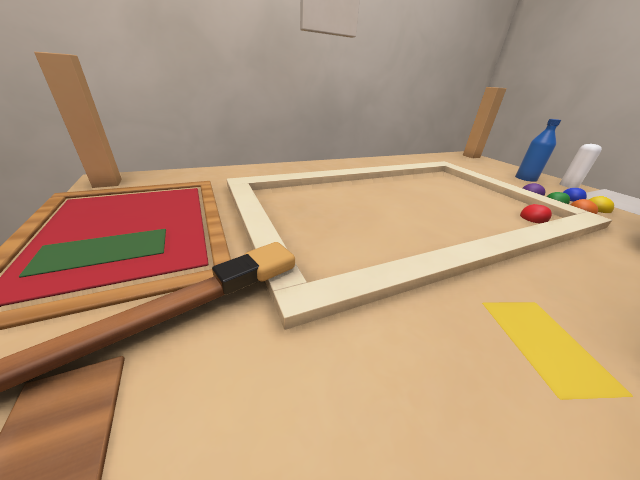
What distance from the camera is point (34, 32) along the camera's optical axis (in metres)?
1.08

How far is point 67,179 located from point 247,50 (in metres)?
1.18

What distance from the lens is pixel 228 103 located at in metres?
1.49

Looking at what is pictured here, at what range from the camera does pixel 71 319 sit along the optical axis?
31.5cm

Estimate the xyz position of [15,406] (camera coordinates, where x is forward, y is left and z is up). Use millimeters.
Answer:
(229, 270, -148)

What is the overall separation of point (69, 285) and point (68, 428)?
0.708ft

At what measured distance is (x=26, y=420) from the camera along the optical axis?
220 mm

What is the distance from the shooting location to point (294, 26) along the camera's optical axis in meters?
1.43

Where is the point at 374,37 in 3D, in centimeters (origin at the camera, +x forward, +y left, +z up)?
(163.2, -34.6, 128.4)

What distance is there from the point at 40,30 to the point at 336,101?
4.735 feet

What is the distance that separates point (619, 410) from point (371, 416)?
10.08 inches

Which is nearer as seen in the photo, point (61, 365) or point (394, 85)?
point (61, 365)

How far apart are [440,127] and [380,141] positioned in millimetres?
615

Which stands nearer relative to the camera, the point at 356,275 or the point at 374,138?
the point at 356,275

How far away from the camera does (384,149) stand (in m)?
2.09

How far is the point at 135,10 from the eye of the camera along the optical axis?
1.16 m

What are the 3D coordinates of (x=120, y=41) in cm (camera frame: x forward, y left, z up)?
(118.9, 92.2, 91.8)

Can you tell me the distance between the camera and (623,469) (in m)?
0.22

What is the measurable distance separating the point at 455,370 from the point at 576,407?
115mm

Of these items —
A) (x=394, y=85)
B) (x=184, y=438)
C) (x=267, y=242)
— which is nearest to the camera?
(x=184, y=438)

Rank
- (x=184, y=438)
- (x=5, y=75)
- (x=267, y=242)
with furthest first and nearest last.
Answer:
1. (x=5, y=75)
2. (x=267, y=242)
3. (x=184, y=438)

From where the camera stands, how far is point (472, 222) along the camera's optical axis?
61.1 centimetres

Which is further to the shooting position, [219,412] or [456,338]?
[456,338]
